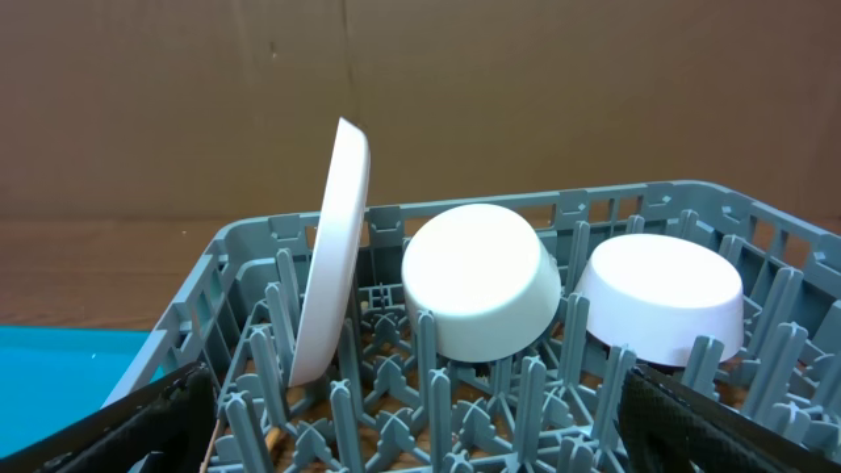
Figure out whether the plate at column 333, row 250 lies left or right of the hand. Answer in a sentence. For alignment with the plate at column 333, row 250, the direction of travel is left.
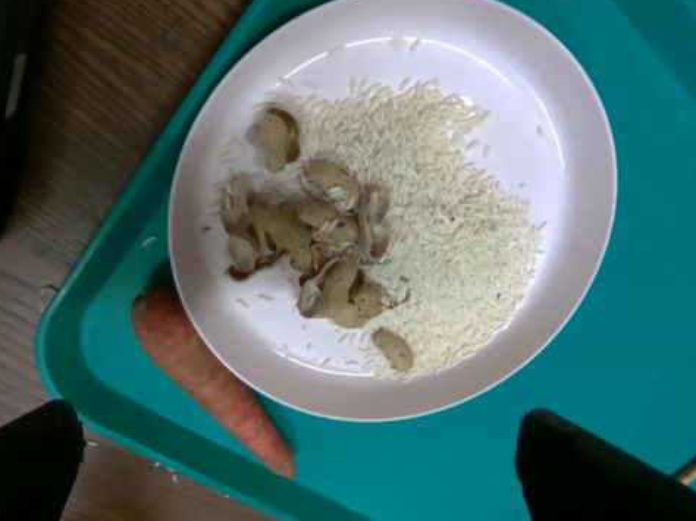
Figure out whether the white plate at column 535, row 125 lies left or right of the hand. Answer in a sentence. For alignment with the white plate, the direction of travel is right.
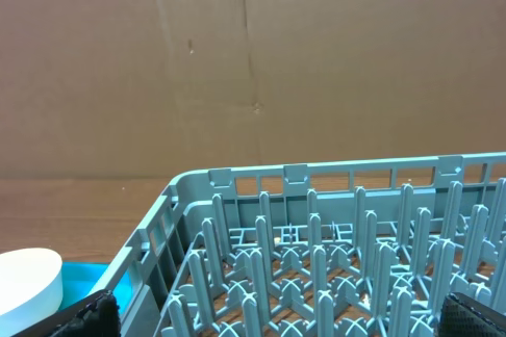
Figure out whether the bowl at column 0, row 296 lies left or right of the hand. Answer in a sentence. For alignment with the bowl at column 0, row 296, the direction of travel is left.
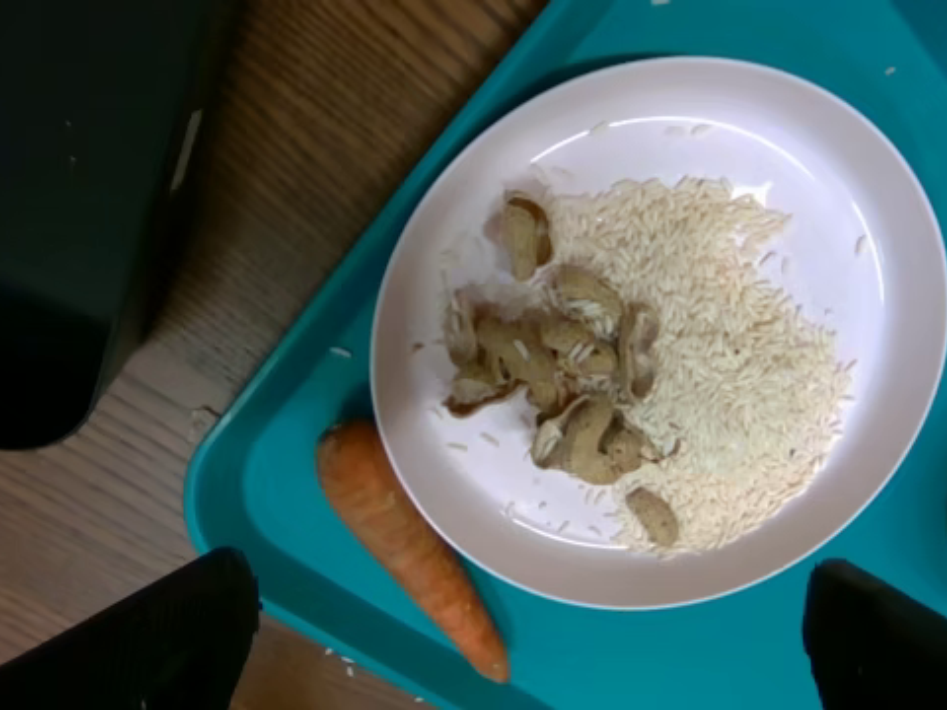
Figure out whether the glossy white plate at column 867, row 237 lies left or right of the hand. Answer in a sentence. For alignment with the glossy white plate at column 867, row 237, the direction of travel is right.
